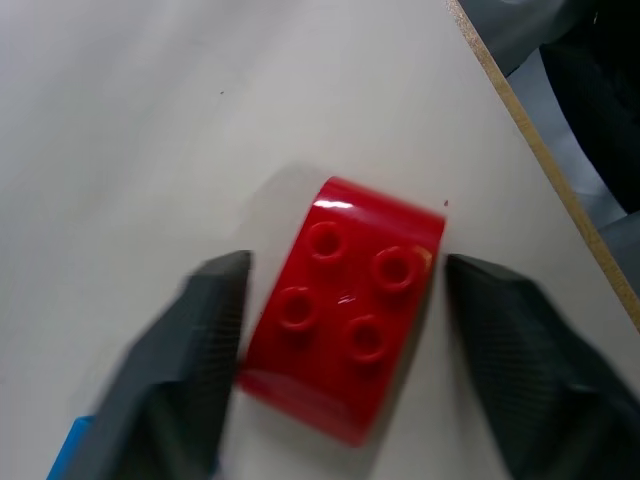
What's the overall length of the red block? -> 56 mm
Tell me how wide the red block is. -> 32 mm
